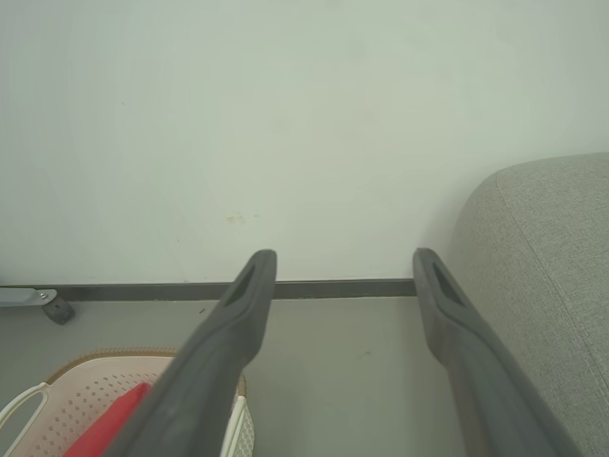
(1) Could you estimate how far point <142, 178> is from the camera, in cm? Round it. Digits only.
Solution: 65
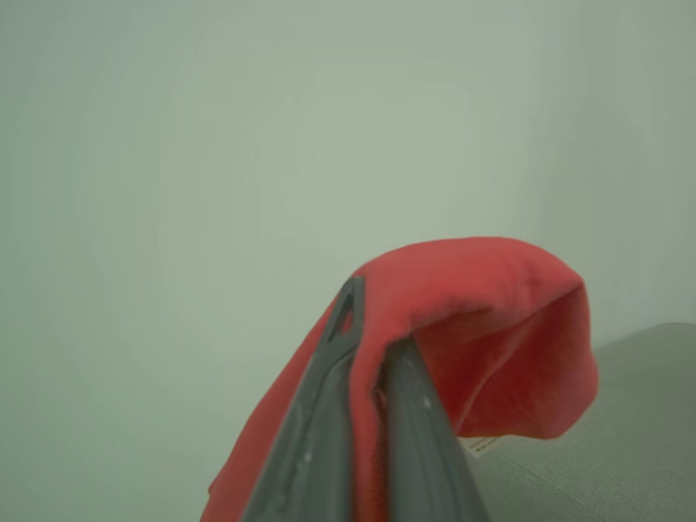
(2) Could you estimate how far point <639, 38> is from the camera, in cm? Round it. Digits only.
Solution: 91
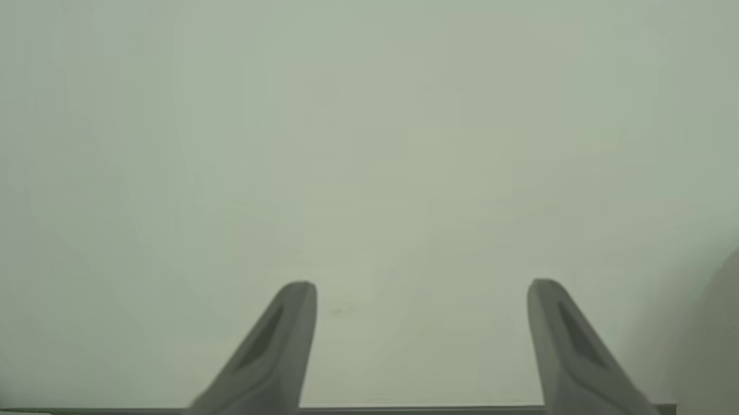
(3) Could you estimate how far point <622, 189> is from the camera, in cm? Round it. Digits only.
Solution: 50
